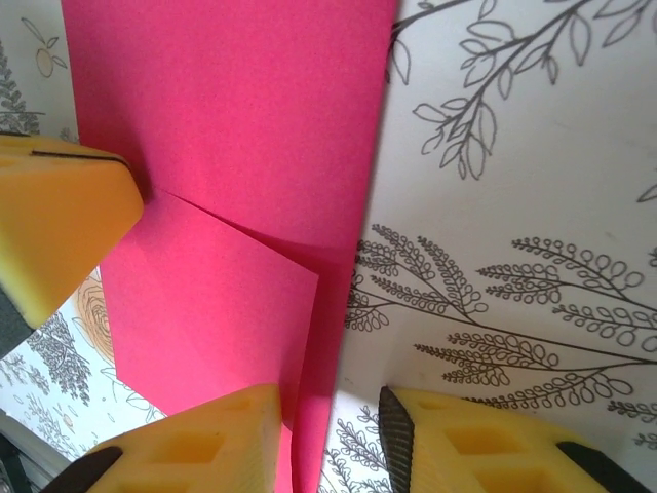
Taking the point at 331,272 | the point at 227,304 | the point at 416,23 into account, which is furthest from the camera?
the point at 227,304

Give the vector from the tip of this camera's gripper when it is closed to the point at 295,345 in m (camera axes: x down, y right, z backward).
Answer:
(-0.011, -0.010, -0.005)

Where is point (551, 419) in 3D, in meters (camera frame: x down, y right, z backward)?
(0.032, 0.040, -0.072)

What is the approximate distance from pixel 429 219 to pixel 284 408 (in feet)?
0.22

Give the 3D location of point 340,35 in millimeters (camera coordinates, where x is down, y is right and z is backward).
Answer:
(-37, 2, -70)

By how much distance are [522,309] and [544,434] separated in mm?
20

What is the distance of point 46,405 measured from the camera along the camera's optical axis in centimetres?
22.0

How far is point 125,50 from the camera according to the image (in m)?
0.10

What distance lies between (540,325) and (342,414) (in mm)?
54

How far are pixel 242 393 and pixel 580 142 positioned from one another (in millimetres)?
75

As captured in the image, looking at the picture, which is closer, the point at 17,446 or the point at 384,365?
the point at 384,365

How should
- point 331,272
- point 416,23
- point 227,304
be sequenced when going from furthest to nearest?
point 227,304, point 331,272, point 416,23

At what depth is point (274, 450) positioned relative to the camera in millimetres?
84

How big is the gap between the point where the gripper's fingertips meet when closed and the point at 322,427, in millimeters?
17

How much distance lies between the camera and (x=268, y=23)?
3.01 inches

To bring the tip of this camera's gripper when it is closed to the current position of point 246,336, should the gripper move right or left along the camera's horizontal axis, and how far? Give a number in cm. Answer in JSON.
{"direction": "left", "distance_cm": 2.4}

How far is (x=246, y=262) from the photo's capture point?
0.323 ft

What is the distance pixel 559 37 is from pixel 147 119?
0.303 ft

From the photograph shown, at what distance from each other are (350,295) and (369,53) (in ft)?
0.16

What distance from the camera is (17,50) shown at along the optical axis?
12.4 centimetres

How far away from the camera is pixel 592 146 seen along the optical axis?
5.6 cm

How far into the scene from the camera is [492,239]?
68mm

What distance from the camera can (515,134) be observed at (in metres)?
0.06

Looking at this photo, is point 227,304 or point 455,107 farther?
point 227,304

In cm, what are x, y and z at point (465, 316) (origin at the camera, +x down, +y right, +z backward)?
(1.3, 2.5, -7.5)

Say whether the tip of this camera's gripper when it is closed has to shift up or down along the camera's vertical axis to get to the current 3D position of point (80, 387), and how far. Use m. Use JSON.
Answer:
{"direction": "down", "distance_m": 0.031}
